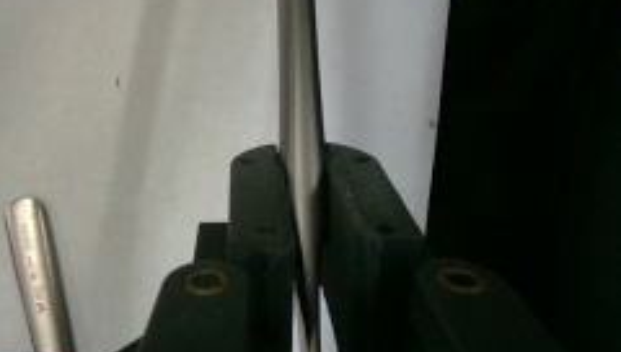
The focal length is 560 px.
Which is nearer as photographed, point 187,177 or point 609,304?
point 187,177

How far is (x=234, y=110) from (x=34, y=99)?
69 millimetres

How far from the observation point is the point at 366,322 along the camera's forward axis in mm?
75

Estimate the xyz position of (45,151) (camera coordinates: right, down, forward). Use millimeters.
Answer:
(-90, -8, 183)

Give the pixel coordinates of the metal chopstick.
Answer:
(293, 9)

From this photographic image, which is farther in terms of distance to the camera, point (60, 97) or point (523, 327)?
point (60, 97)

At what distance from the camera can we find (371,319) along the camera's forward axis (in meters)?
0.074

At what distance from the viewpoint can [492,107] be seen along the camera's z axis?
251mm

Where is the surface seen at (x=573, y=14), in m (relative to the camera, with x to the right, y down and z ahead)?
(0.112, -0.070, 0.250)

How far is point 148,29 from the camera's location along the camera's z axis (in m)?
0.190

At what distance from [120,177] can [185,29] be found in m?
0.056

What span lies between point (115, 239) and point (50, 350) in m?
0.041

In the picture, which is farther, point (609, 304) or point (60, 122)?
point (609, 304)

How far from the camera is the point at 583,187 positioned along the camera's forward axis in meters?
0.240

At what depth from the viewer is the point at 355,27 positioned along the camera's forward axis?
0.199 m

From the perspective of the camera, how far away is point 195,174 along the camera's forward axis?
0.188m

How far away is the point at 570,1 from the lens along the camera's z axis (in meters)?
0.251

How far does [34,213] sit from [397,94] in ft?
0.426
